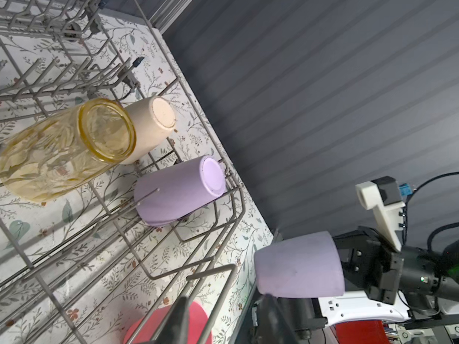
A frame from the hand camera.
For a person standing where the camera is and facing the same way, which hand, right or left, is farther from the beige cup at <151, 113>?

right

In a selfie-style mirrored version of this photo, is the beige cup at <151, 113> on the right side?

yes

After rotating the image 180 degrees, would the smaller-looking lilac cup at <188, 184> be shown higher than the beige cup at <151, 113>?

yes

